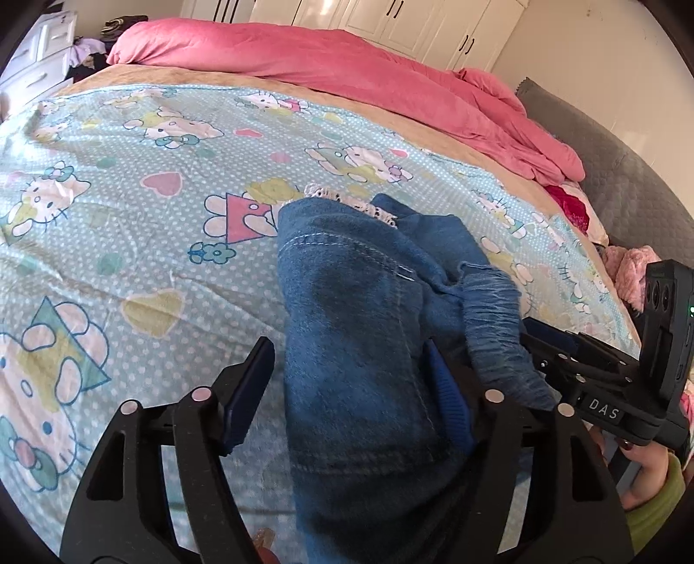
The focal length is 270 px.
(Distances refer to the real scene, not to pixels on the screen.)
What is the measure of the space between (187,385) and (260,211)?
0.132 meters

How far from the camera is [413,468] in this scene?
0.067 metres

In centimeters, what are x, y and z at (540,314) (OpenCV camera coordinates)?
(21.6, 4.2, 23.9)

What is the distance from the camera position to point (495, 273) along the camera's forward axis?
0.133m

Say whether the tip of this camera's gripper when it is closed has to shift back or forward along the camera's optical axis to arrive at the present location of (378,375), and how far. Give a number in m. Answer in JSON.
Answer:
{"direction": "back", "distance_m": 0.047}

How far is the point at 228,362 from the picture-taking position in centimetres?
11.4

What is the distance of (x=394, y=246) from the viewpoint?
14.3cm

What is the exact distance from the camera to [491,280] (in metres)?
0.130

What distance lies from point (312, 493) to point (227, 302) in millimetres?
105

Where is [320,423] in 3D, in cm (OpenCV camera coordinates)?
(-0.8, 4.6, 7.4)

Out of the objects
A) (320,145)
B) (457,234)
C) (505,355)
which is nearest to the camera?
(505,355)

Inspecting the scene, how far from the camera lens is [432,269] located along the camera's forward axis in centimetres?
14.4

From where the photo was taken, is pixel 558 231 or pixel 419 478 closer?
pixel 419 478

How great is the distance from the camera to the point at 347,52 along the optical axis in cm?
49.3

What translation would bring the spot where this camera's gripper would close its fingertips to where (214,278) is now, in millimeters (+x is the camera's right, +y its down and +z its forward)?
(-75, -34, 10)

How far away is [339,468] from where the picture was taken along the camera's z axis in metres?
0.065

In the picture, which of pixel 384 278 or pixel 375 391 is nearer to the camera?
pixel 375 391

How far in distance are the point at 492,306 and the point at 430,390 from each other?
58 millimetres

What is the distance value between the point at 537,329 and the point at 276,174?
0.264 m

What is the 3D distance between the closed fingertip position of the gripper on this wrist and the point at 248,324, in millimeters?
52

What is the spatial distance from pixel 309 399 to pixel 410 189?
0.889 ft

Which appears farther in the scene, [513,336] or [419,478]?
[513,336]

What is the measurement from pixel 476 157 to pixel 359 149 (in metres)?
0.454

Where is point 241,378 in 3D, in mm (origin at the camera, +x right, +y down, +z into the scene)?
(-36, 35, 81)

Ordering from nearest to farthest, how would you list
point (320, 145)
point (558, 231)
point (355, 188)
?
point (355, 188)
point (320, 145)
point (558, 231)

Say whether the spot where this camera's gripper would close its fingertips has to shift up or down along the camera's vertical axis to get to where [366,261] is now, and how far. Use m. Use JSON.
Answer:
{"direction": "up", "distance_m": 0.042}

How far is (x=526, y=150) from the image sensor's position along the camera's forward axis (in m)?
0.835
